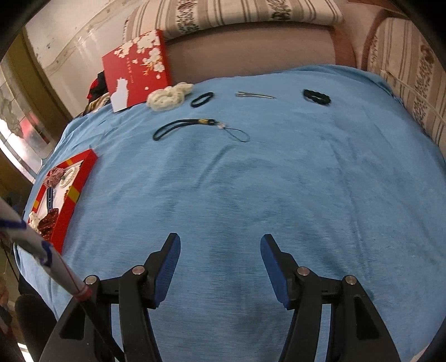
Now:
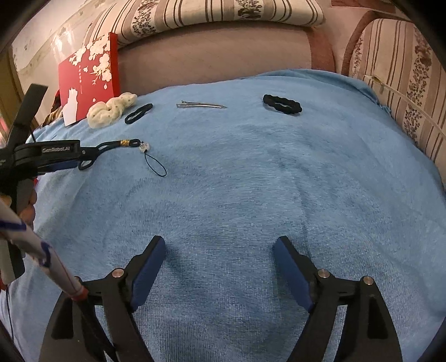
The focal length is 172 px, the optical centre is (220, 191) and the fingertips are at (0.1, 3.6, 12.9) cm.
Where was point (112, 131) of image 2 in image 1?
[181, 112]
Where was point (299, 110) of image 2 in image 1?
[329, 102]
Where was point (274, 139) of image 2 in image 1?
[315, 121]
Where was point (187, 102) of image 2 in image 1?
[243, 92]
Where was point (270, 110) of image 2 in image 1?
[309, 101]
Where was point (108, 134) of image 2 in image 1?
[177, 115]
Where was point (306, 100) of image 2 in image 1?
[334, 94]
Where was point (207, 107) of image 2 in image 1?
[260, 97]
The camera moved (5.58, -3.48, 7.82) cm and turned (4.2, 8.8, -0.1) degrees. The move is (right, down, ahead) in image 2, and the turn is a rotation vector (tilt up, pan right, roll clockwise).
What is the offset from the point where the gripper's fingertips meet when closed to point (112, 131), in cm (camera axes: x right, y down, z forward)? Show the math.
Same point in image 1: (181, 112)
Lens distortion: too large to triangulate
Depth by eye ≈ 24.6 cm
Right of the camera ≈ -19.1 cm
Down from the camera ≈ -10.7 cm
From the fingertips = (right, down, depth) - fingertips = (-19.1, -10.7, 24.6) - (0.1, 3.6, 12.9) = (-19.2, -14.3, 11.7) cm
Would the fingertips close on that exact spot? no
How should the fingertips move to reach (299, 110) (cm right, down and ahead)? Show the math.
Same point in image 1: (329, 102)
Lens distortion: too large to triangulate
Depth by eye ≈ 20.0 cm
Right of the camera ≈ 10.9 cm
Down from the camera ≈ -11.2 cm
From the fingertips = (right, down, depth) - fingertips = (10.9, -11.2, 20.0) - (0.1, 3.6, 12.9) = (10.8, -14.8, 7.1) cm
Would the fingertips close on that exact spot? no
